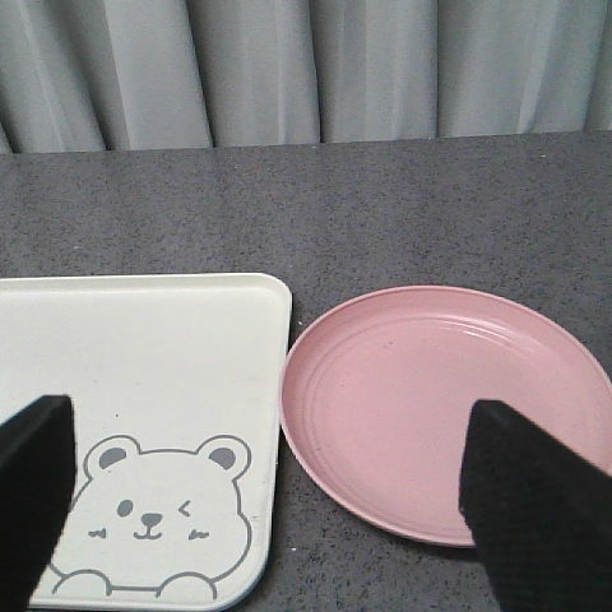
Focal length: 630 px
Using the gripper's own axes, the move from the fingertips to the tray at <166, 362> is 7.4 centimetres left, 14.4 centimetres down and 30.5 centimetres forward.
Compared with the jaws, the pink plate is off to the right.
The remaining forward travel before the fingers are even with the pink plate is 27.2 centimetres.
